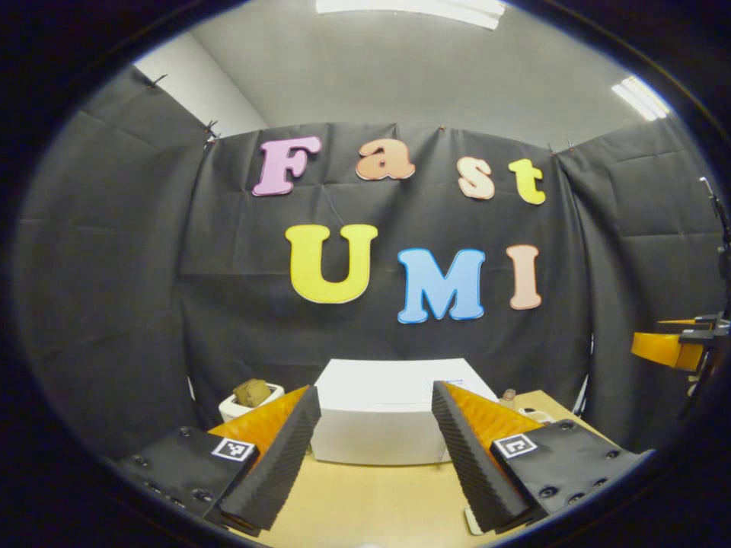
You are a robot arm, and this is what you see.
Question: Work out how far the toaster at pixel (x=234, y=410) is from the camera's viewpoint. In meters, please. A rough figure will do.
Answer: Looks like 0.50 meters.

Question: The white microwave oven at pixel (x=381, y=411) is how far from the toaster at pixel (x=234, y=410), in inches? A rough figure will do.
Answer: 16 inches

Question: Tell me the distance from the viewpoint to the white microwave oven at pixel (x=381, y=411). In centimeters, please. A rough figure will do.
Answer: The white microwave oven at pixel (x=381, y=411) sits about 44 centimeters away.

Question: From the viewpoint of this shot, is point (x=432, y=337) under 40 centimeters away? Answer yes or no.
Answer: no

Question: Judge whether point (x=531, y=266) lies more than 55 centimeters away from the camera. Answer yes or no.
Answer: yes

